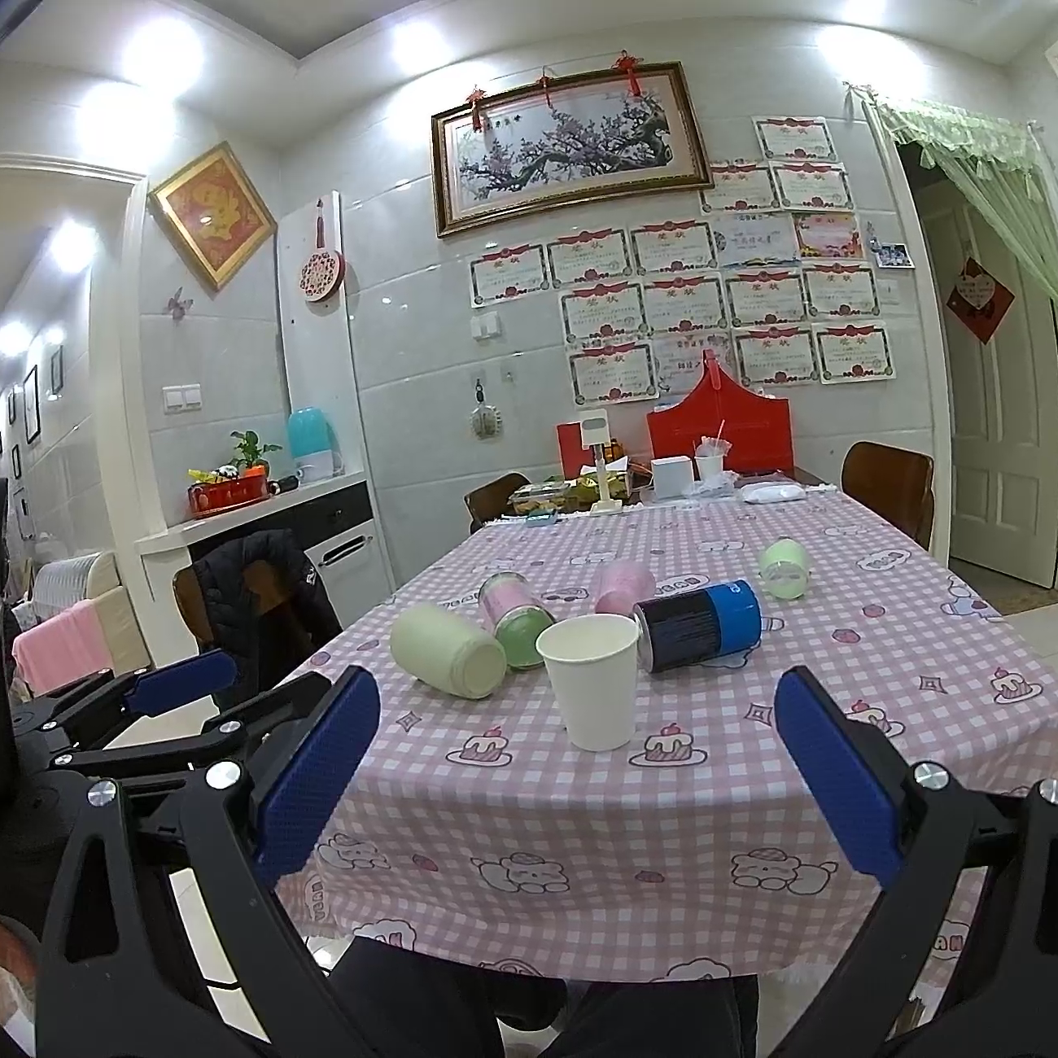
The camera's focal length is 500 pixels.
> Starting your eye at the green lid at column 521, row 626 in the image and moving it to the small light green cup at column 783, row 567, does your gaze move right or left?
Right
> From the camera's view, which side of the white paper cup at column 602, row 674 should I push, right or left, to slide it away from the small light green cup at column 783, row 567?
Right
